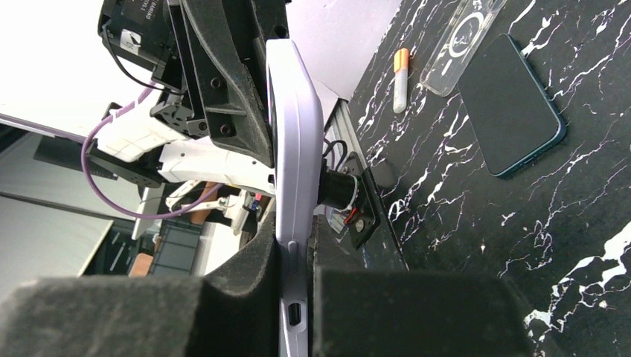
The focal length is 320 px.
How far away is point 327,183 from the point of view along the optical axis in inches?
20.82

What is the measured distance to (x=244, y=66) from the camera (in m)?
0.172

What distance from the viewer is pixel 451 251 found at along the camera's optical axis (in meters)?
0.325

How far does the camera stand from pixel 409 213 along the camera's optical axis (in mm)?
408

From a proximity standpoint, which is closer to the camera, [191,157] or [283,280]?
[283,280]

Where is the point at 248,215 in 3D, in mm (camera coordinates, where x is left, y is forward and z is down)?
(309, 1472, 152)

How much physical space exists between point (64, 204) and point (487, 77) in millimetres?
3455

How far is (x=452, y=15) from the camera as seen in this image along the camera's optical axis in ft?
1.441

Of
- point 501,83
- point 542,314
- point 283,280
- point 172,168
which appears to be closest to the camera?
point 283,280

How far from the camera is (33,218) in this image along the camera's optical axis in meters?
2.662

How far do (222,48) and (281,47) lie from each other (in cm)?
7.6

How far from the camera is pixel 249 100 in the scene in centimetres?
16.5

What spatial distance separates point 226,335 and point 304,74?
0.076m

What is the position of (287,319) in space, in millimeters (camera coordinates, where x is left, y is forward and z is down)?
(9, 103, 44)

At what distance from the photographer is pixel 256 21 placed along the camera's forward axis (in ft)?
0.602

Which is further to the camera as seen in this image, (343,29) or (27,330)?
(343,29)

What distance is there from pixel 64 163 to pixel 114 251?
2.233 metres

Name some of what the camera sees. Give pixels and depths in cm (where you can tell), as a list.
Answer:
- clear case [463, 38]
- teal phone [510, 106]: 29.7 cm
- pen [400, 71]: 51.5 cm
